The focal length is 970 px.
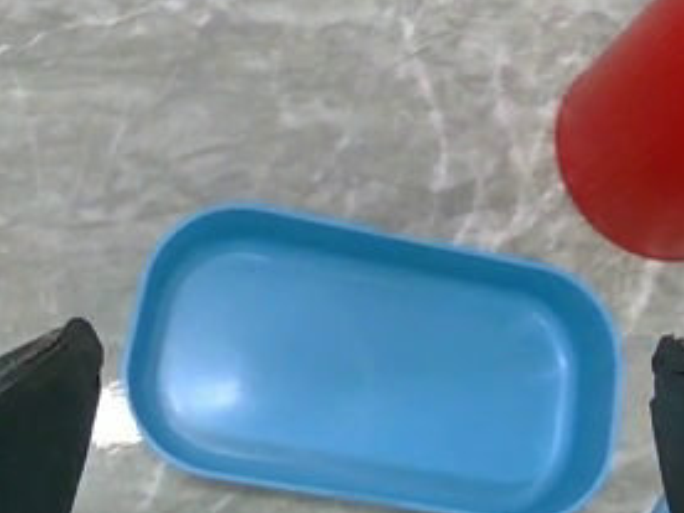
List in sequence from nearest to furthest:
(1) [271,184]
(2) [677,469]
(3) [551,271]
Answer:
1. (2) [677,469]
2. (3) [551,271]
3. (1) [271,184]

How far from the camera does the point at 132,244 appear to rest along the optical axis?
0.405 metres

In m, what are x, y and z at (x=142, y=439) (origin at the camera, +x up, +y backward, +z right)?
(-0.071, -0.386, -0.077)

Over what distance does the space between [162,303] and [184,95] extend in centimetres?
9.5

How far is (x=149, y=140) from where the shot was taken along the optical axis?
417 mm

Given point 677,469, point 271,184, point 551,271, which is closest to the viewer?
point 677,469

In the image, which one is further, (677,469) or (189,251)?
(189,251)

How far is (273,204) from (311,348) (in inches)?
2.54

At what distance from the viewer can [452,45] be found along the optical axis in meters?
0.452

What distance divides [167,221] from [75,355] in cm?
26.9

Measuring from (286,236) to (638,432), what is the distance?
0.580ft

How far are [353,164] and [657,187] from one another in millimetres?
132

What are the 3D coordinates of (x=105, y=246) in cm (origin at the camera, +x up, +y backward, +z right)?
(0.4, -40.3, -9.6)

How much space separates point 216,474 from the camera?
347 mm

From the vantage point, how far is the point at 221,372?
1.288 ft

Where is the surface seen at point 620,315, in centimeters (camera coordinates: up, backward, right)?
(-2.7, -43.3, 12.7)

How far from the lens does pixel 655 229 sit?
40.5 cm

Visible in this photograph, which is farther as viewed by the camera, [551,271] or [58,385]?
[551,271]

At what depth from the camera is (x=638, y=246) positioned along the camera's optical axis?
430 millimetres

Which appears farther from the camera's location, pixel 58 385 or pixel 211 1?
pixel 211 1

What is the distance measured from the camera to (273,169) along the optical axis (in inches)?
16.64

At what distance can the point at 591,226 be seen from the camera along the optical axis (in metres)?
0.441

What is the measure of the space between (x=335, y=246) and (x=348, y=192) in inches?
1.41
